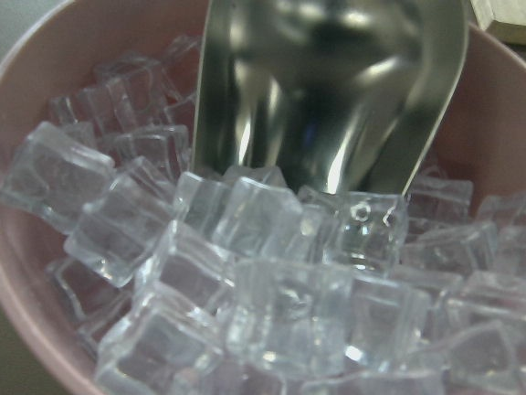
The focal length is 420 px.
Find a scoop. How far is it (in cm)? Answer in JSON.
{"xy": [352, 125], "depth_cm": 14.4}
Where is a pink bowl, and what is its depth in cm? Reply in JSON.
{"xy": [84, 32], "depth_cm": 18.0}
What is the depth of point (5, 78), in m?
0.13
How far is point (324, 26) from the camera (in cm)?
16.7
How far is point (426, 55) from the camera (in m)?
0.17
